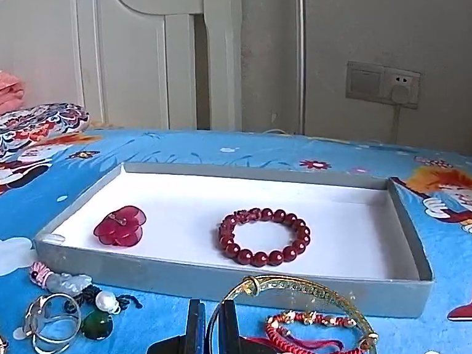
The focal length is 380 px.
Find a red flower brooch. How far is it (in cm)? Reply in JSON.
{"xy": [119, 228], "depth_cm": 30.2}
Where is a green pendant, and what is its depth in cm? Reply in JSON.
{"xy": [95, 325], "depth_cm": 22.7}
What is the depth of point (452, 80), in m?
0.684
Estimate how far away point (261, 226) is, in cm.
33.2
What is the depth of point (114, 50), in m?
0.983
